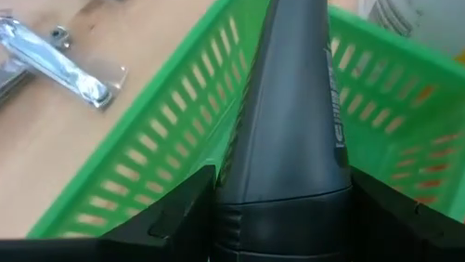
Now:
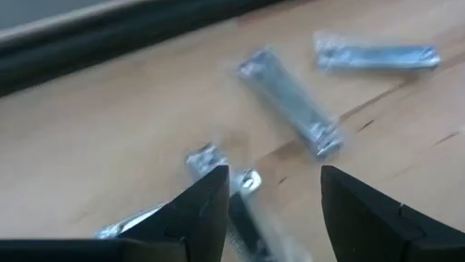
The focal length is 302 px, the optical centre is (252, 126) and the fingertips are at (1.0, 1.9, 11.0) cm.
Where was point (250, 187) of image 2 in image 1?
[60, 38]
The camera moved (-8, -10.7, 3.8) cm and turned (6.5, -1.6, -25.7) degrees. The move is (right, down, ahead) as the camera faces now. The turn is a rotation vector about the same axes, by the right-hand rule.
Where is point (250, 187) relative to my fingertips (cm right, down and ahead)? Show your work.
Match in image 1: (60, 38)
Lens distortion: small
Without the rotation = (60, 38) rotated by (-6.5, 1.6, 25.7) degrees = (125, 6)
Parallax in y = 6 - 187 = -181 px
Pixels from centre = 6 - 126 = -120 px
Depth = (focal length * move down - pixels from centre * move ahead) / parallax = (302 * (-10.7) - (-120) * 3.8) / (-181) = (-3231.4 - (-456)) / (-181) = -2775.4 / (-181) = 15.3 cm
Right of the camera = (x - centre x) * depth / focal length = (250 - 252) * 15.3 / 302 = -0.1 cm
Down from the camera = (y - centre y) * depth / focal length = (187 - 126) * 15.3 / 302 = 3.1 cm
Offset = (right, down, depth) - fingertips = (-0.1, 3.1, 15.3) - (1.0, 1.9, 11.0) = (-1.1, 1.2, 4.3) cm
Would the fingertips close on that exact spot? no
